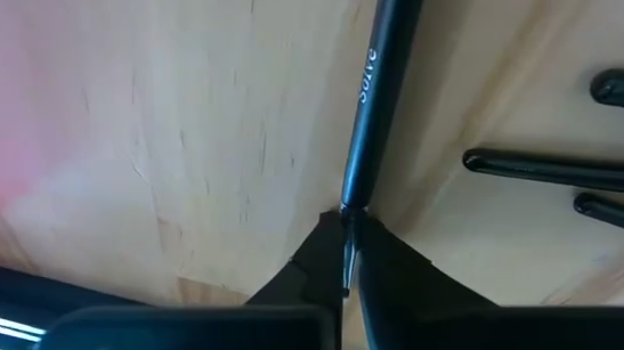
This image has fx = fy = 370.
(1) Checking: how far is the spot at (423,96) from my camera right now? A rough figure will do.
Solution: About 7 cm
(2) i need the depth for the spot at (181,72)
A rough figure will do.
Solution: About 8 cm
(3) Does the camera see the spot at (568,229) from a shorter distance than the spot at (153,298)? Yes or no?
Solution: Yes
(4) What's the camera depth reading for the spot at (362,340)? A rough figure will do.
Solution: About 15 cm
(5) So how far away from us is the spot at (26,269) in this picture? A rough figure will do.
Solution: About 16 cm
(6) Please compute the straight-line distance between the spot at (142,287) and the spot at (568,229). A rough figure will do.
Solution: About 15 cm
